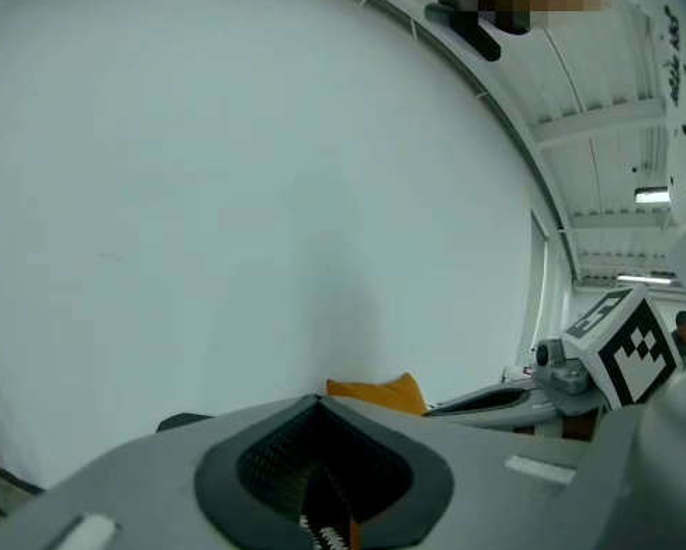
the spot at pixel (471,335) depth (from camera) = 992mm
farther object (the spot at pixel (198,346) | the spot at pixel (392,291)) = The spot at pixel (392,291)
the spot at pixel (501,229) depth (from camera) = 1188mm
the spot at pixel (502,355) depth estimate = 1222mm
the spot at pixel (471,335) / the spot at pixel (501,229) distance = 699mm
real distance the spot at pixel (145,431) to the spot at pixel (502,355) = 1833mm
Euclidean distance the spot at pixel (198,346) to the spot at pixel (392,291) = 603mm
